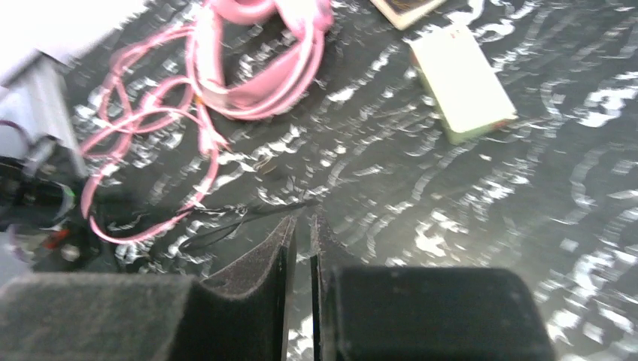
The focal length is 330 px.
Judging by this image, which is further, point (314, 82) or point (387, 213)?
point (314, 82)

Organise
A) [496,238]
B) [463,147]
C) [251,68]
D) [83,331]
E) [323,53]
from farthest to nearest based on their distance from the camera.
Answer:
[251,68] > [323,53] > [463,147] > [496,238] > [83,331]

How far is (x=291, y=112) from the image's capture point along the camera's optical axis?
39.7 cm

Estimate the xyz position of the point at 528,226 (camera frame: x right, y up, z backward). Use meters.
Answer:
(0.188, -0.038, -0.290)

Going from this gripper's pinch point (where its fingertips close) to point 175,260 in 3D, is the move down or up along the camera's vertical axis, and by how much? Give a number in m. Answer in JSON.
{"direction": "down", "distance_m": 0.074}

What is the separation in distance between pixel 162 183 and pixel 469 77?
38.1 cm

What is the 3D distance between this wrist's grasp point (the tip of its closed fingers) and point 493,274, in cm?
11.8

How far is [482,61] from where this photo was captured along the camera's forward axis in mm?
310

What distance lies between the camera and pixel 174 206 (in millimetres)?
408

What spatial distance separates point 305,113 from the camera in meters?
0.390

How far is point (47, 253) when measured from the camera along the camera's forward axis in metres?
0.449

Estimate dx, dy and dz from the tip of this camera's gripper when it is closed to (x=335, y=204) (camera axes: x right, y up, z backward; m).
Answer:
(0.024, -0.004, -0.199)

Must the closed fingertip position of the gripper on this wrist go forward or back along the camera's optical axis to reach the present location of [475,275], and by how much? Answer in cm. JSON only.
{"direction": "back", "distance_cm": 11.5}

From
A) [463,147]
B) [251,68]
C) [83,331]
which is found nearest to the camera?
[83,331]

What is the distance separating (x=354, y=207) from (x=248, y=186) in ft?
0.427

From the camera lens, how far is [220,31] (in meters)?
0.436

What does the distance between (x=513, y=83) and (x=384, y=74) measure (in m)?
0.133

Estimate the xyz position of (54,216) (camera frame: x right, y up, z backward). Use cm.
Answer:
(-34.8, -4.3, -42.4)

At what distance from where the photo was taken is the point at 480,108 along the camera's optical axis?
29.9 centimetres

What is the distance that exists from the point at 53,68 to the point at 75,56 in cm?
5.1

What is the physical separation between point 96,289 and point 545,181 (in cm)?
35.0

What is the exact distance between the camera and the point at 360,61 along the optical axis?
389mm

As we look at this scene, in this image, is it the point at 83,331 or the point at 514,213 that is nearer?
the point at 83,331

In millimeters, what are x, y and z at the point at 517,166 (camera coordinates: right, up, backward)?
(188, 16, -307)

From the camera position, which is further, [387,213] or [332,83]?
[332,83]

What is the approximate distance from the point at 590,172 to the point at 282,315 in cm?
31.6

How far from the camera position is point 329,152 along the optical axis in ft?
1.206
